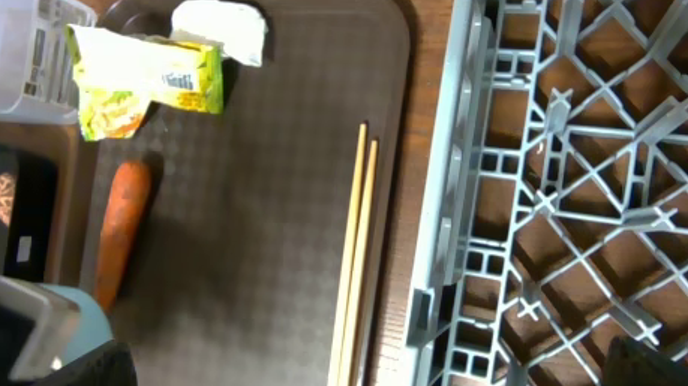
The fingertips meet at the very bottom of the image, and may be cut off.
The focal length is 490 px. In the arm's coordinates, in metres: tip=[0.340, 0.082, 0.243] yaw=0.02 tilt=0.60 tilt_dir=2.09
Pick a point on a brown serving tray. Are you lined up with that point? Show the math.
Brown serving tray: pixel (224, 310)
Spot straight below the gripper: (488, 286)
Gap right in the image: about -0.210 m
Gap up in the image: about -0.027 m
Image right, in the arm's axes = (cos(yaw), sin(yaw)) = (cos(0.02), sin(0.02)) = (1.000, 0.020)
Image up, in the arm's axes = (-sin(yaw), cos(yaw)) = (-0.020, 1.000)
Move = gap right * image right + gap up * image up = -0.210 * (1.000, 0.020) + (-0.027) * (-0.020, 1.000) = (-0.209, -0.031) m
New position = tip + move = (0.340, 0.082) + (-0.209, -0.031) = (0.131, 0.051) m
Distance to move = sqrt((-0.209)^2 + (-0.031)^2) = 0.211 m
Lined up (within 0.02 m)? 0.211 >= 0.02, so no
